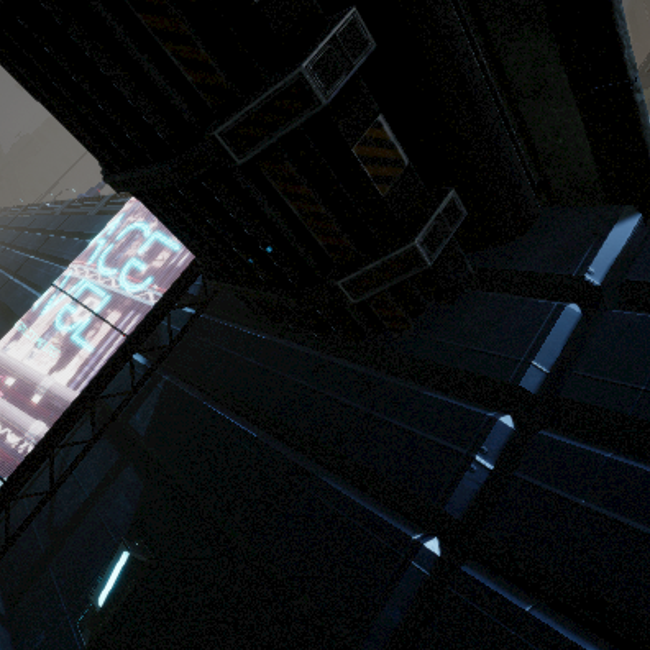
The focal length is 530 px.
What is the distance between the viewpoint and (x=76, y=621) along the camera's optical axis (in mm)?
4754

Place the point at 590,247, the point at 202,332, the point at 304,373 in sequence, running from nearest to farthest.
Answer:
the point at 590,247 < the point at 304,373 < the point at 202,332

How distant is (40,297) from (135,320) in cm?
623

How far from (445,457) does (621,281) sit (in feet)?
5.46

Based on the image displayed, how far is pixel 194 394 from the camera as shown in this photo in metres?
5.76

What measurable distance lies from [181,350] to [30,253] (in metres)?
15.1

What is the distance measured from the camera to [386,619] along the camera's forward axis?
2937mm

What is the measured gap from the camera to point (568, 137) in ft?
13.2

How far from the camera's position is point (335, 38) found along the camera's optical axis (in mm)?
3020

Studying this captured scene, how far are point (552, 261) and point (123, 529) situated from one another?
4.73 metres

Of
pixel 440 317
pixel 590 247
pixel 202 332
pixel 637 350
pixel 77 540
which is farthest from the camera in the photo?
pixel 202 332

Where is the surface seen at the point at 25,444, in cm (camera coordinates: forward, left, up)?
(819, 473, -191)

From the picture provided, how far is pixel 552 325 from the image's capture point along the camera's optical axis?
357 cm

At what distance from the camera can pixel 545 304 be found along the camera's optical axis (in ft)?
12.2

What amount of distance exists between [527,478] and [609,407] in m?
0.61

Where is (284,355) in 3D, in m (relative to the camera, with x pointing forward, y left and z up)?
(5.19, 0.40, -0.32)

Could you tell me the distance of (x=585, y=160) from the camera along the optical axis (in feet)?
13.4

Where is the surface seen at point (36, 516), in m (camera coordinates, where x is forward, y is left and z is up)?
(6.49, 3.63, -2.43)

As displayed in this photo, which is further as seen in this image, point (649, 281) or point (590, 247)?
point (590, 247)

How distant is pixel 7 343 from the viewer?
12.8m

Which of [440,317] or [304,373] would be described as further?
[304,373]

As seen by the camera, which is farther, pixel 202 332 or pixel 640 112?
pixel 202 332

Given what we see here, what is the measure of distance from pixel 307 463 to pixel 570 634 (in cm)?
218
